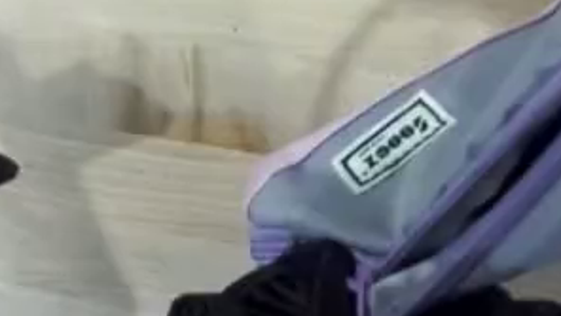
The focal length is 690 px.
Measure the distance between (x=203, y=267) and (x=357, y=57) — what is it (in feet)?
0.423

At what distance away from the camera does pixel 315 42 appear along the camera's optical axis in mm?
318

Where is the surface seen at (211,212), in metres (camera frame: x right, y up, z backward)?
(-0.033, -0.027, -0.345)

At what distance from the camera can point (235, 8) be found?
327mm

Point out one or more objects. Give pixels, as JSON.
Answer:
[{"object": "zipper", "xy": [361, 290]}]

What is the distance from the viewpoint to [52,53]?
357 millimetres

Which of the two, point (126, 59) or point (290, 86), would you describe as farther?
point (126, 59)

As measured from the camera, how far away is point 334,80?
1.044 ft

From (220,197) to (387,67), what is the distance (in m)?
0.103

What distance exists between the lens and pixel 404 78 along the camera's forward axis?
309mm

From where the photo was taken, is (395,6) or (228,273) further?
(228,273)

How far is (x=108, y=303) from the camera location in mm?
369

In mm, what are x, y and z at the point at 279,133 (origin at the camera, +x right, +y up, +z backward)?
(0, 11, -329)

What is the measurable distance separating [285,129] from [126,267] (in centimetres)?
11.2

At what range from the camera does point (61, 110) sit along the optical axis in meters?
0.360

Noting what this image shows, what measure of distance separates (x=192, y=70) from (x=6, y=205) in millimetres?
126

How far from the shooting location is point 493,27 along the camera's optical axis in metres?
0.294
